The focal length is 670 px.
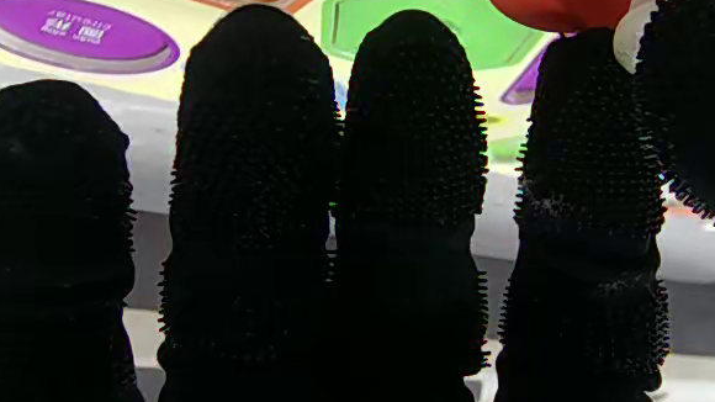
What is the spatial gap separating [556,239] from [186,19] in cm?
10.8

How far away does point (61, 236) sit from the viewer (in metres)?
0.097

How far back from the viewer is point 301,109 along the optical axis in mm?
87

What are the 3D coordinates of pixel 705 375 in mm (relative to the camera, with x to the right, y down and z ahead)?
(466, 232, 900)

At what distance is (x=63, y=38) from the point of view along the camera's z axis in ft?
0.588

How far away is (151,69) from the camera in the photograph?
0.202 m

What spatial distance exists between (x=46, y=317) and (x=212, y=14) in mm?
89

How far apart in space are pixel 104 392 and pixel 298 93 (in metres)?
0.053

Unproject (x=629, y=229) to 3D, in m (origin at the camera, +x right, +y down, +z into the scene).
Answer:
(0.042, 0.004, 0.102)

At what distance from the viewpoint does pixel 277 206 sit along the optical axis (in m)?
0.089

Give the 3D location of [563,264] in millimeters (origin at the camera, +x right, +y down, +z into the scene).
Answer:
(32, 10, 104)

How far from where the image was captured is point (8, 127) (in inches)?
3.65

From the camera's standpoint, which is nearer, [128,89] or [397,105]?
[397,105]

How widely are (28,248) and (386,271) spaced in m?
0.050

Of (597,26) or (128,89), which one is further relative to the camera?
(128,89)

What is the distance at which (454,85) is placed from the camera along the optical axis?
0.093 m

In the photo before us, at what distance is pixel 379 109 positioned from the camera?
0.092 meters

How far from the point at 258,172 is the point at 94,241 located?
0.030 metres

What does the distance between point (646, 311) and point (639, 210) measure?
0.017m

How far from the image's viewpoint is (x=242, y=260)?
90 millimetres
